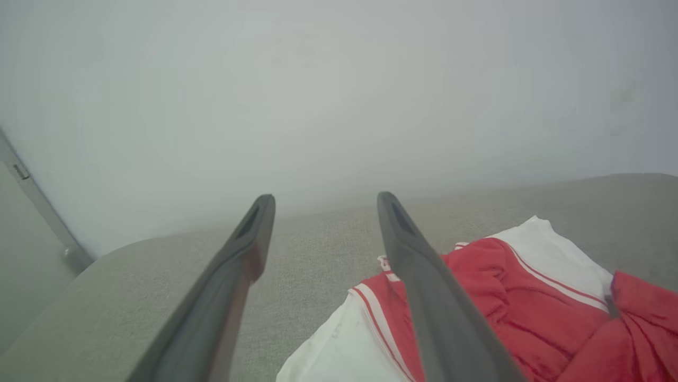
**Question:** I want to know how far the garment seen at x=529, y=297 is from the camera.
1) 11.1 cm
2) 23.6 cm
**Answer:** 2

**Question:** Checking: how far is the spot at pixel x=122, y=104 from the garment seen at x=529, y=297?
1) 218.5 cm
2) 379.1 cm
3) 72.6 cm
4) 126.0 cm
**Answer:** 3

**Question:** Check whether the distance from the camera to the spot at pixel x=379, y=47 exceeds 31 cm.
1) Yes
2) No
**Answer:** 1

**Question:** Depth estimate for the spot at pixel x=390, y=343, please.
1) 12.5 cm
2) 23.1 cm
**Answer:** 2

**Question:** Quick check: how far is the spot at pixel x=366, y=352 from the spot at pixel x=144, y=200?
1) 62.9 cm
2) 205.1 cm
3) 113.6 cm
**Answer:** 1

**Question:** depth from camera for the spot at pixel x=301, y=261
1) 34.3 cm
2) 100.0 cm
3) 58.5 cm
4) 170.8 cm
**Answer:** 1

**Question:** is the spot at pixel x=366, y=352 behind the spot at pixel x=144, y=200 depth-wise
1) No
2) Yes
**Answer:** 1

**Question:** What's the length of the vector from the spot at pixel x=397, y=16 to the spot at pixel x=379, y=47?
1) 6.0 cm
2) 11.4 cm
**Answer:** 1

